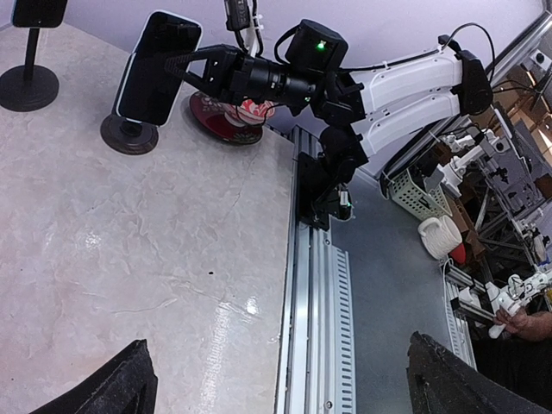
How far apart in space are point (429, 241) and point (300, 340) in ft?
1.749

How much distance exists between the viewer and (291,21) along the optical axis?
564 mm

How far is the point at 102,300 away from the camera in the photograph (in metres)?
0.269

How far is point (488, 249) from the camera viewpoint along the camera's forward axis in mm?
2939

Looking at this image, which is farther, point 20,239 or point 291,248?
point 291,248

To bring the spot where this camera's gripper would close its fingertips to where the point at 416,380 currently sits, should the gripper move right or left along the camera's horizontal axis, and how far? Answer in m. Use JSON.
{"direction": "right", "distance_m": 0.046}

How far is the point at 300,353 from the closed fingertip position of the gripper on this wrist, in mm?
308

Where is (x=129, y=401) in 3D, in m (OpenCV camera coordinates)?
(-0.047, 0.062, 0.076)

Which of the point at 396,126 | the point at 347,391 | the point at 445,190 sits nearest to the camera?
the point at 347,391

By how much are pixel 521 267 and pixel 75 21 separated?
153.11 inches

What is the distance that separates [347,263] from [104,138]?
44.7cm

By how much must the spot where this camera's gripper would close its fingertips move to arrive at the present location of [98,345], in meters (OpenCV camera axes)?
(-0.174, 0.083, 0.146)

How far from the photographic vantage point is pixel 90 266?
0.926ft

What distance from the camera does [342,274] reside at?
19.87 inches

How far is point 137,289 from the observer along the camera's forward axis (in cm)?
30.1

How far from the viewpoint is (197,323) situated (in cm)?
31.7

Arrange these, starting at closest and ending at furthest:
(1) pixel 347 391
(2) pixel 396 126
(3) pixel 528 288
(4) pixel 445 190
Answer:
(1) pixel 347 391
(2) pixel 396 126
(3) pixel 528 288
(4) pixel 445 190

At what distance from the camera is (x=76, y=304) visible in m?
0.250

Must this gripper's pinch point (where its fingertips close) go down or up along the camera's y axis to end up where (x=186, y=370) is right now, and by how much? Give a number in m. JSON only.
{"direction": "down", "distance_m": 0.119}

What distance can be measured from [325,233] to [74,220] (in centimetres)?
40.4

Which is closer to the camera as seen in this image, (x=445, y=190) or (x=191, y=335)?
(x=191, y=335)

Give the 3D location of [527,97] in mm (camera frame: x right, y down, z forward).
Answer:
(3870, -1693, 3372)

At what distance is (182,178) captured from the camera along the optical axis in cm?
43.3

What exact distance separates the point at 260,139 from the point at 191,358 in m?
0.449

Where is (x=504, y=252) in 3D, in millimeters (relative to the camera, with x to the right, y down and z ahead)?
(2594, 509, 2770)

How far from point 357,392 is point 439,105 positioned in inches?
17.96

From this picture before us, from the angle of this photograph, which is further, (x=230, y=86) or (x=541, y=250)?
(x=541, y=250)
